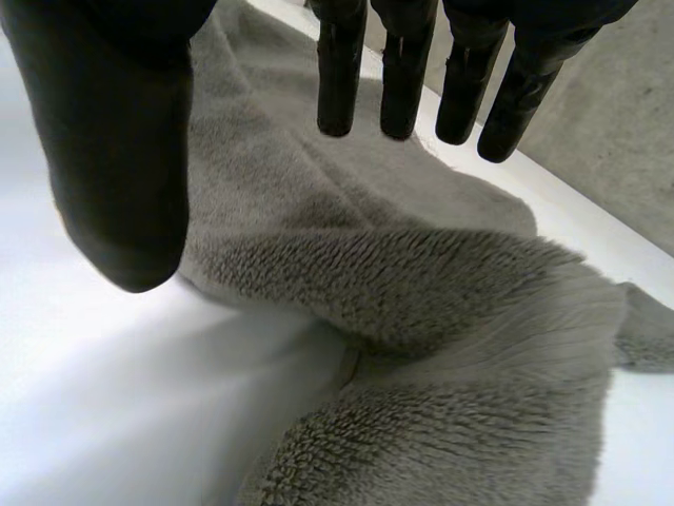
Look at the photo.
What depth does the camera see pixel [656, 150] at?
Close to 0.552 m.

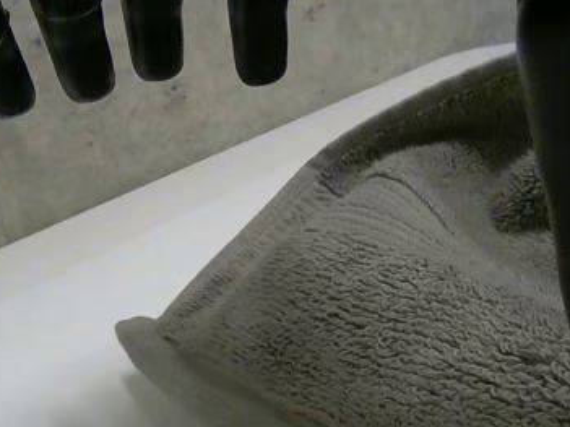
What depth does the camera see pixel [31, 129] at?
Close to 0.570 m.

